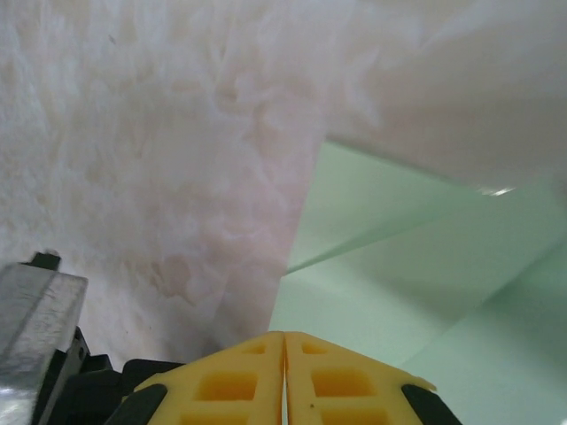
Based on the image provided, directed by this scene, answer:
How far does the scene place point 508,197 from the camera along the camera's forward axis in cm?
9.2

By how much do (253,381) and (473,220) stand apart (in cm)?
7.4

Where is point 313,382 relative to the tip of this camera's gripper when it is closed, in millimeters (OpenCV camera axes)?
(5, -3, -26)

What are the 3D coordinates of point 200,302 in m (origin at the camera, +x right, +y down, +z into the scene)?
(-0.044, 0.045, 0.183)

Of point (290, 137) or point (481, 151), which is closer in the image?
point (481, 151)

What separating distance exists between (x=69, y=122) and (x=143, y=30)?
12.0cm

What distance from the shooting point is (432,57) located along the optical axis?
10.0 cm

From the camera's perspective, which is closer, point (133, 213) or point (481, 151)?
point (481, 151)

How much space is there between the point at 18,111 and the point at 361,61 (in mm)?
371

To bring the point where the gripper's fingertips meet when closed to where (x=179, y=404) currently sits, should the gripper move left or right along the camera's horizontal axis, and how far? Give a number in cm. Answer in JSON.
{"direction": "left", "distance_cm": 1.8}

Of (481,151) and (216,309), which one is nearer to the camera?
(481,151)

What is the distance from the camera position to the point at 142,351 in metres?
0.231

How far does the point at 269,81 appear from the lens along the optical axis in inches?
5.43

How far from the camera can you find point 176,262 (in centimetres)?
19.3

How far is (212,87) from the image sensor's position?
159 mm

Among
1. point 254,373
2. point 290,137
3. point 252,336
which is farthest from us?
point 252,336

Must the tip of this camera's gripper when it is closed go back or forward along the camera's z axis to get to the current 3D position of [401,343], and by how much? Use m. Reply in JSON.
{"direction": "forward", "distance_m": 0.022}

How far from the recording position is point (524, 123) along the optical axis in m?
0.088

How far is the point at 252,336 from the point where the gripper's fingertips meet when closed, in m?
0.072

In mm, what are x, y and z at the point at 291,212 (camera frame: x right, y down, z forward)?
(3, -1, 139)

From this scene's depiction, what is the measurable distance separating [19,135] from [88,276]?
0.611 feet

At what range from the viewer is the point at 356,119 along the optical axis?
0.117 meters

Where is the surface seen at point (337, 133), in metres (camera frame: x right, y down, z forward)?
(0.019, -0.029, 0.122)

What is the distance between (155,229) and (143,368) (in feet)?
0.264

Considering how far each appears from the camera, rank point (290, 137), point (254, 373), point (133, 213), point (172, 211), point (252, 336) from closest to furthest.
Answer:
point (254, 373), point (290, 137), point (252, 336), point (172, 211), point (133, 213)

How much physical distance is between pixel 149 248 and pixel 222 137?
3.64 inches

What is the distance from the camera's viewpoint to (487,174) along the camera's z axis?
0.095 meters
